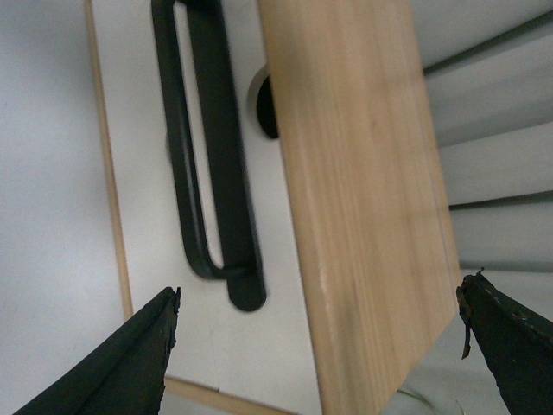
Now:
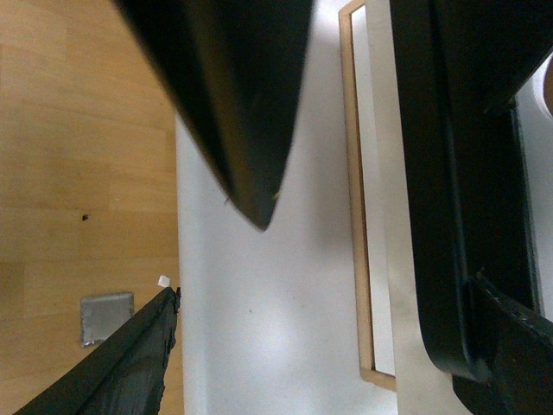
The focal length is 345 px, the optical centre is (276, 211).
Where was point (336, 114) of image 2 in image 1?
[83, 109]
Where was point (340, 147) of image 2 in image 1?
[91, 144]
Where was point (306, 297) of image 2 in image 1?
[36, 309]
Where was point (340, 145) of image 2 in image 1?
[89, 142]
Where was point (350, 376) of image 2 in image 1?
hidden
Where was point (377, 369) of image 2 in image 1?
hidden
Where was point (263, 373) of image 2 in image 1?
out of view
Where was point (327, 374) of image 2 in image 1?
hidden
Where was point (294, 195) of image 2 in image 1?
[13, 200]
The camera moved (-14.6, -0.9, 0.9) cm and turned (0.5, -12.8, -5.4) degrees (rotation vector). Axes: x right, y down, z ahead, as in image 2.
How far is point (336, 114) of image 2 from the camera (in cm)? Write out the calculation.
Match in image 1: (83, 109)
Lens distortion: small
Without the rotation = (83, 109) rotated by (-0.5, 12.8, 5.4) degrees = (184, 108)
Parallax in x = 184 − 336 = -152 px
Pixels from centre = 184 − 276 = -92 px
Depth = (focal length × move right − pixels from centre × move ahead) ÷ parallax = (345 × (-14.6) − (-92) × 0.9) ÷ (-152) = (-5037 − (-82.8)) ÷ (-152) = -4954.2 ÷ (-152) = 32.6 cm
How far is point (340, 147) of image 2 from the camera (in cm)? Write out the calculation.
Match in image 1: (91, 144)
Lens distortion: small
Without the rotation = (91, 144) rotated by (-0.5, 12.8, 5.4) degrees = (187, 140)
Parallax in x = 187 − 340 = -153 px
Pixels from centre = 187 − 276 = -89 px
Depth = (focal length × move right − pixels from centre × move ahead) ÷ parallax = (345 × (-14.6) − (-89) × 0.9) ÷ (-153) = (-5037 − (-80.1)) ÷ (-153) = -4956.9 ÷ (-153) = 32.4 cm
